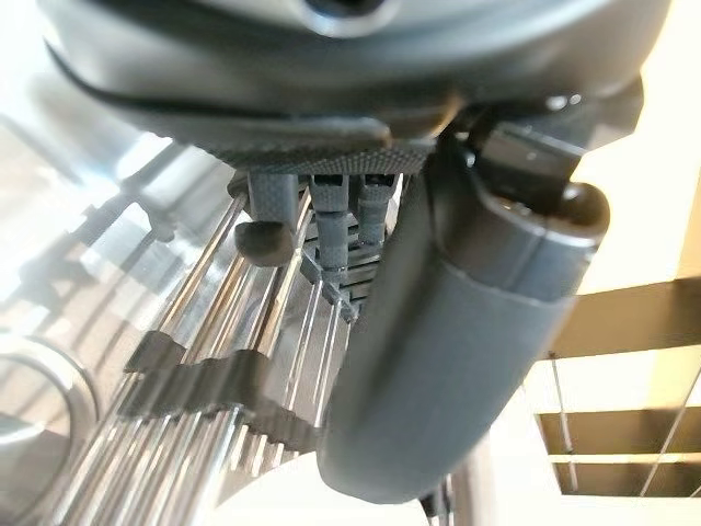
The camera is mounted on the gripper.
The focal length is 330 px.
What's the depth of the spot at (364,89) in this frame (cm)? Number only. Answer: 4.5
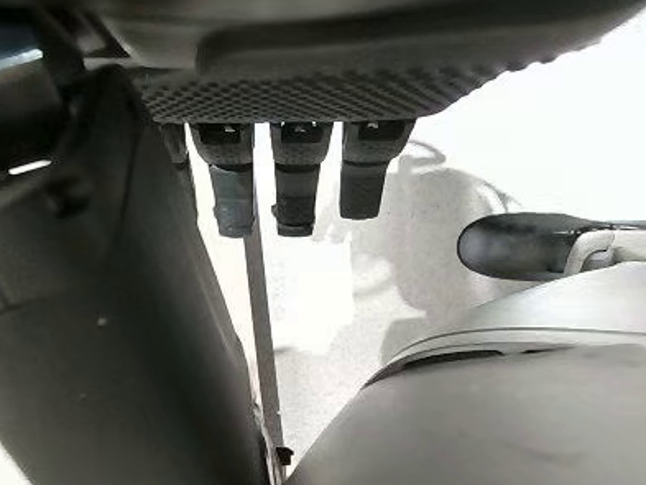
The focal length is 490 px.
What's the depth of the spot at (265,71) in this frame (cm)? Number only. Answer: 7.0
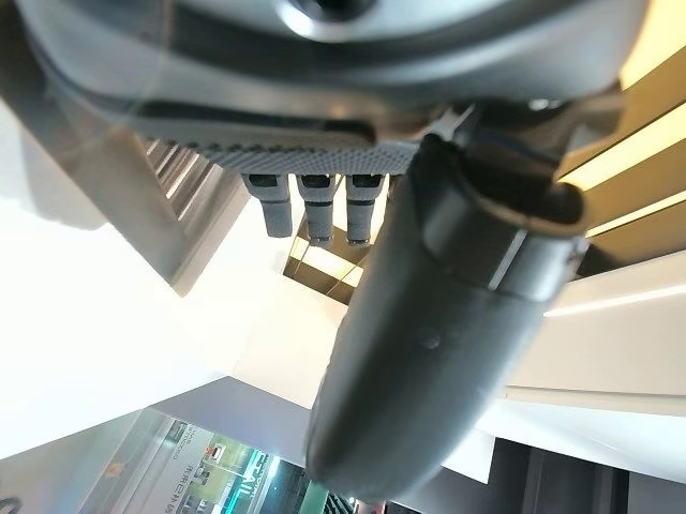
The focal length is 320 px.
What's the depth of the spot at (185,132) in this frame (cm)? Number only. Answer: 6.7
